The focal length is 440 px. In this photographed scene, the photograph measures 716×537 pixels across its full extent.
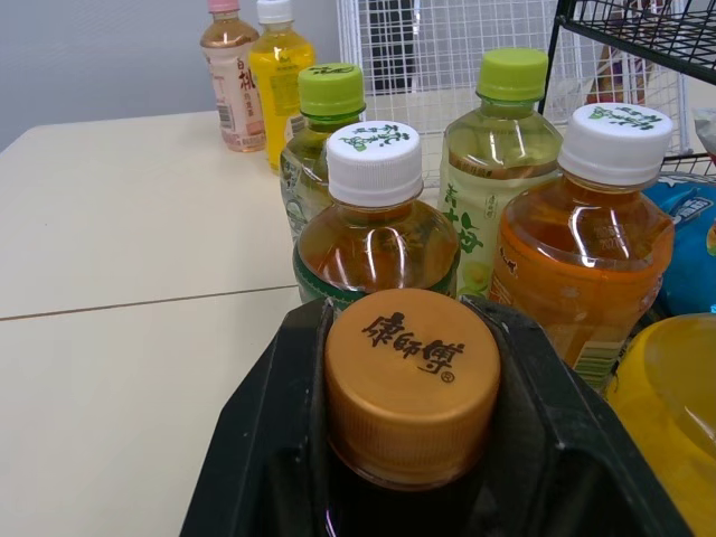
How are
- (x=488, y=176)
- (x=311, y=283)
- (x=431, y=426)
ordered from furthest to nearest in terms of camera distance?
(x=488, y=176) > (x=311, y=283) > (x=431, y=426)

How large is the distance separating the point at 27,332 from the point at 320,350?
12.80 inches

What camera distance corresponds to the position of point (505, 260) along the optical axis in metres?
0.165

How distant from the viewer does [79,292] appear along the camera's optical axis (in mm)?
332

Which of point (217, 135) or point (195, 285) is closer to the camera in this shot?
point (195, 285)

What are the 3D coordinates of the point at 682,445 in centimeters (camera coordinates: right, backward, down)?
(7.4, -10.0, 4.1)

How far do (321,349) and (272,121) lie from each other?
0.380 m

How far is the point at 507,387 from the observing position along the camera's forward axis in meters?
0.069

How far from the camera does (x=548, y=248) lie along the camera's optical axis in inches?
5.84

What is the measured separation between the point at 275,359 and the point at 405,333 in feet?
0.075

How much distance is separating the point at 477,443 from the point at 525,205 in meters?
0.112

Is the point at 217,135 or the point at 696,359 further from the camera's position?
the point at 217,135

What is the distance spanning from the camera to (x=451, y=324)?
7.9 cm

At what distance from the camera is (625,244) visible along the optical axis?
0.463 ft

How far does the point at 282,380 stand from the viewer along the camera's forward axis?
0.064 metres

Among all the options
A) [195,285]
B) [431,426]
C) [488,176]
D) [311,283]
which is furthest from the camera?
[195,285]

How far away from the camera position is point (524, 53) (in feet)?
0.644

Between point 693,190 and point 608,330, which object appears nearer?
point 608,330

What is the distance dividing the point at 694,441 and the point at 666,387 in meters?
0.014

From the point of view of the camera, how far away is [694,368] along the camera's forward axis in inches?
4.36

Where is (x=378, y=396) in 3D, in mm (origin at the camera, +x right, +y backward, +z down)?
(3, -66, 19)

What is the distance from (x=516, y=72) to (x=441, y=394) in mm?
166

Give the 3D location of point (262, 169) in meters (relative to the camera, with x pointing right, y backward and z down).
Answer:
(-0.105, -0.474, -0.108)
